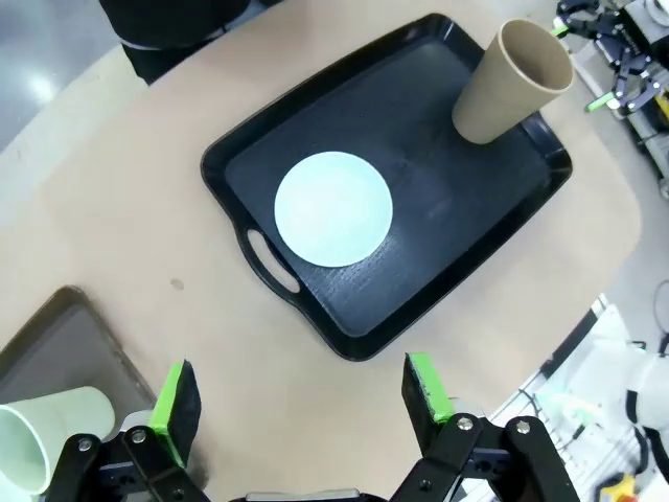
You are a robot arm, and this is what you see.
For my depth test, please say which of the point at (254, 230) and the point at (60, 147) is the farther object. Between the point at (254, 230) and the point at (60, 147), the one lying at greater depth is the point at (60, 147).
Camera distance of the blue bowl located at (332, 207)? The distance between the lens and the blue bowl located at (332, 207) is 364 mm.
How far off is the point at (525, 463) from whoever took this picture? The camera sees the point at (525, 463) at a depth of 80 mm.
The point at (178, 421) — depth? Measured from the camera, the point at (178, 421) is 109 mm away.
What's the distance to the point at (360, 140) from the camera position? Along the camera's viewing axis, the point at (360, 140) is 429 mm out.
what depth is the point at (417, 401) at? The range from the camera to the point at (417, 401) is 119 mm.
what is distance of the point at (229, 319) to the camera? The distance between the camera and the point at (229, 319) comes out to 407 mm.
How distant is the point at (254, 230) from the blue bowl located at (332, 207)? A straight line from the blue bowl located at (332, 207) to the point at (254, 230) would be 96 mm long.
